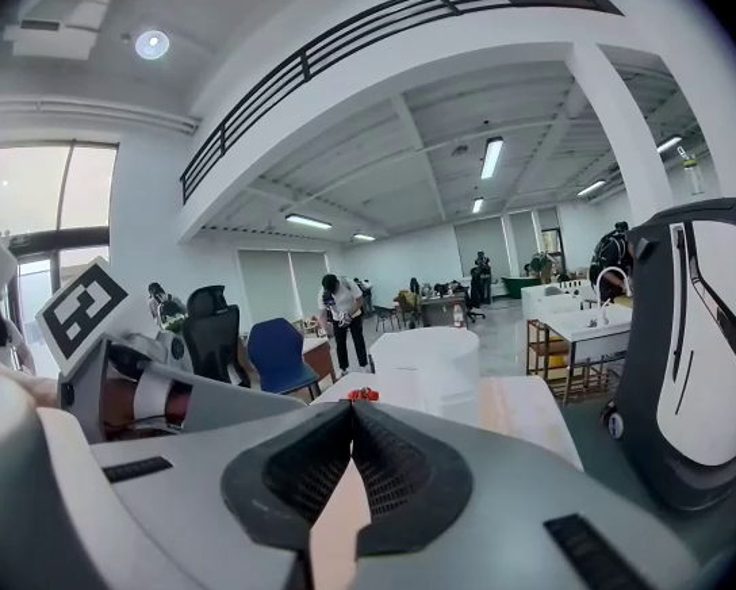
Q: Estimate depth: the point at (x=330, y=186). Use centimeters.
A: Its depth is about 292.4 cm.
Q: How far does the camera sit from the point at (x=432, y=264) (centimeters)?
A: Approximately 519.0 cm.
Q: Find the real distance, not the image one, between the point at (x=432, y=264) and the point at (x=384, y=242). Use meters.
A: Approximately 1.363 m.
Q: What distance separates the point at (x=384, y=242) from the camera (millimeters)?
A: Approximately 5373 mm.
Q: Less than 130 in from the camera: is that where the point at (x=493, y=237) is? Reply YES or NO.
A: NO
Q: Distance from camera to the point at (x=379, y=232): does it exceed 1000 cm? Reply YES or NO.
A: NO
